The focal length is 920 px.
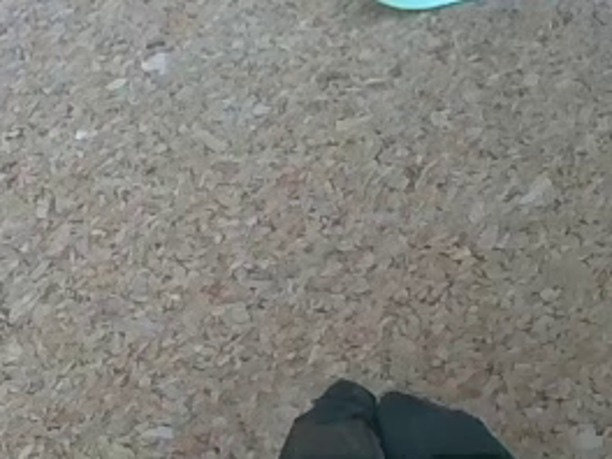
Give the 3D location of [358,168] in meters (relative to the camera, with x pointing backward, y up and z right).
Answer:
(-0.129, 0.008, 0.007)

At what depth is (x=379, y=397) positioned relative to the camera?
10.3 centimetres

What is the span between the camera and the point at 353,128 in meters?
0.13

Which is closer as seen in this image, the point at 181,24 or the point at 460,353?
the point at 460,353

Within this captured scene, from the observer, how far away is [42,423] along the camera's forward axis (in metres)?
0.11

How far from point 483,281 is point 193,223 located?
0.129 ft

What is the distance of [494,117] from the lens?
0.13 meters

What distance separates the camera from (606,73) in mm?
136

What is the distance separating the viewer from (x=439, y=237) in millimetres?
120

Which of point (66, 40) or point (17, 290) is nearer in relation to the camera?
point (17, 290)

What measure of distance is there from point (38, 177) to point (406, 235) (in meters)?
0.05

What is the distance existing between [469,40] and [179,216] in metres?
0.05

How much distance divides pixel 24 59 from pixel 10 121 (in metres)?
0.01

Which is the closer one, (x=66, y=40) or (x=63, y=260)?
(x=63, y=260)

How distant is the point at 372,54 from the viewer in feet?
0.47

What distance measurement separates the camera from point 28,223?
0.13m

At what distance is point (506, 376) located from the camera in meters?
0.11

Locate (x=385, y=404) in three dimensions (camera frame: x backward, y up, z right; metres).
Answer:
(-0.098, -0.019, 0.009)

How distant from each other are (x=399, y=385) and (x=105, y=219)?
48 mm

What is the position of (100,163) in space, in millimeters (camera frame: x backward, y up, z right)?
(-133, 9, -30)

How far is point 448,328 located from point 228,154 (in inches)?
1.64
